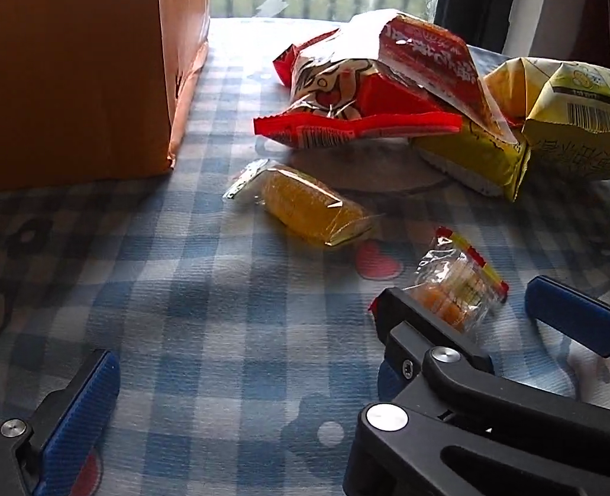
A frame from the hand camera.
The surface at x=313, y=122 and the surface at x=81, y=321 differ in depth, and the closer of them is the surface at x=81, y=321.
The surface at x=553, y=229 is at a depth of 0.180m.
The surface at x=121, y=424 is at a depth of 0.092m.
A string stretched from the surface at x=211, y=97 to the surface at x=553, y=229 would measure 0.235m.
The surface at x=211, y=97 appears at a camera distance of 0.228m.
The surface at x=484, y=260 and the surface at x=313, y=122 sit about 0.102m from each other.
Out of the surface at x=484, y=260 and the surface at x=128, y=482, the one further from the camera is the surface at x=484, y=260.
